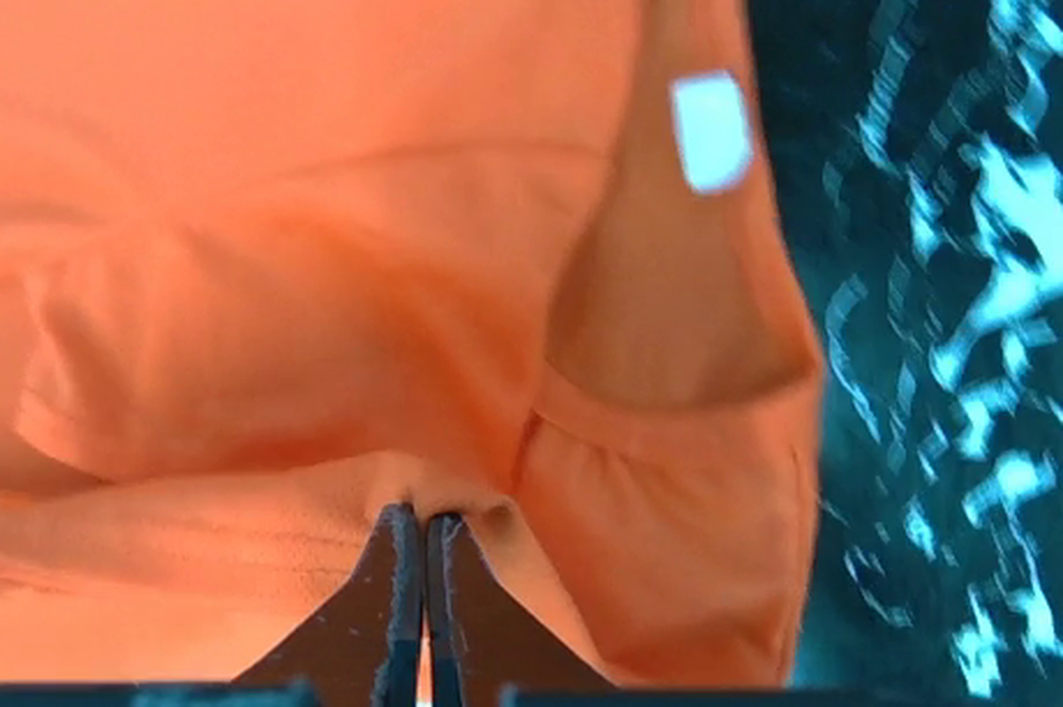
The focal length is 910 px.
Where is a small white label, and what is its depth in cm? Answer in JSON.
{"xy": [710, 114], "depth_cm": 22.6}
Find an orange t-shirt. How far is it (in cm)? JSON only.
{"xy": [232, 222], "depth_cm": 26.6}
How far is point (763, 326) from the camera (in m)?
0.233
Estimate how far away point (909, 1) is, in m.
0.215
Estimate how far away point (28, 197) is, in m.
0.277
